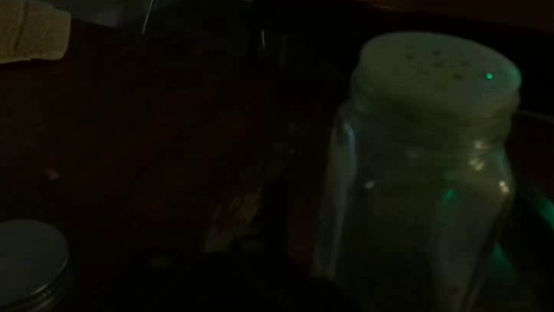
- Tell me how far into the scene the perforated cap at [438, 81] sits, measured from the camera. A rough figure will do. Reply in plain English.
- Along the camera's viewing axis, the perforated cap at [438, 81] is 13 centimeters out.
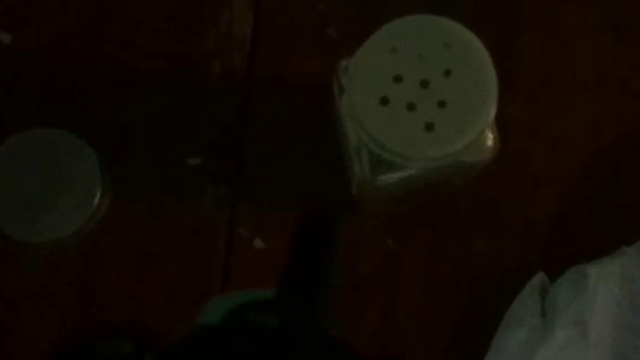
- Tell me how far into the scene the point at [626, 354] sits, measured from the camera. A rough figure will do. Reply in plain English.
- Along the camera's viewing axis, the point at [626, 354] is 30 centimeters out.
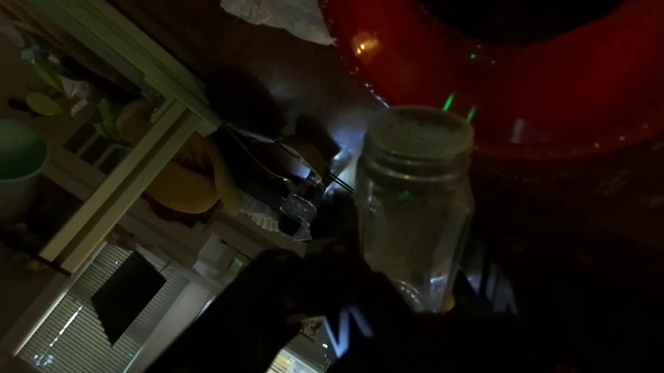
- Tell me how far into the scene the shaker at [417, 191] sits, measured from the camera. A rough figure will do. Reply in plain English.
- Along the camera's viewing axis, the shaker at [417, 191] is 14 centimeters out.
